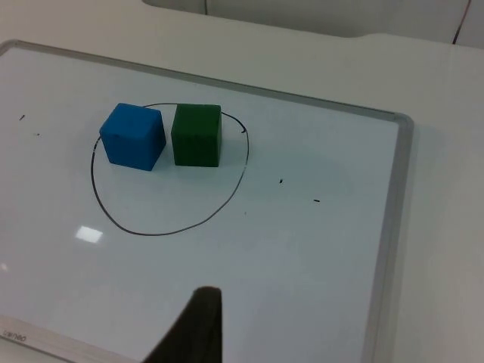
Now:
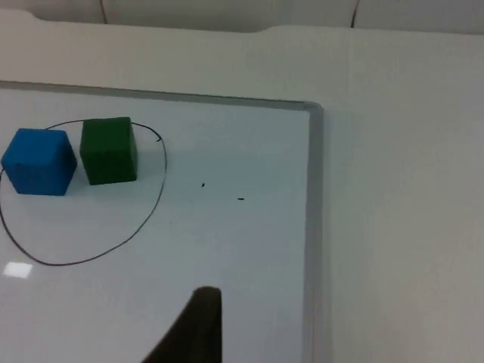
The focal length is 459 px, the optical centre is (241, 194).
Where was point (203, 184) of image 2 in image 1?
[281, 180]
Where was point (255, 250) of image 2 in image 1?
[324, 253]
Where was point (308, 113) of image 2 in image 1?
[397, 124]
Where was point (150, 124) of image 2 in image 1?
[237, 115]
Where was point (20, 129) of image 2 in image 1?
[119, 104]
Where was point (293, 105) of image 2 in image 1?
[381, 115]
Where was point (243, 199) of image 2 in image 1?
[318, 201]
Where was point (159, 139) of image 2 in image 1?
[243, 131]
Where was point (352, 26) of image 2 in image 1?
[453, 43]
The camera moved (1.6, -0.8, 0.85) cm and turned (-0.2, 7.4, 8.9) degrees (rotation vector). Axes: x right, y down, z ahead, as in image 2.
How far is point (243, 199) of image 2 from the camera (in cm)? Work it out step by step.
In image 1: (318, 201)
Lens distortion: small
With the camera's turn undone = (318, 201) rotated by (0.2, -7.4, -8.9) degrees = (258, 192)
Shift in x = 258 - 243 = 15 px
Pixels from centre = 258 - 241 = 17 px
Depth = (focal length * move right - pixels from centre * move ahead) / shift = (459 * 1.6 - 17 * 0.85) / 15 = (734.4 - 14.45) / 15 = 719.95 / 15 = 48.0 cm
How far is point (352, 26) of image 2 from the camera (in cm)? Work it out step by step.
In image 1: (453, 43)
Lens distortion: small
With the camera's turn undone = (453, 43) rotated by (0.2, -7.4, -8.9) degrees = (361, 23)
Shift in x = 361 - 352 = 9 px, too small to triangulate
Estimated depth ~ 73.2 cm
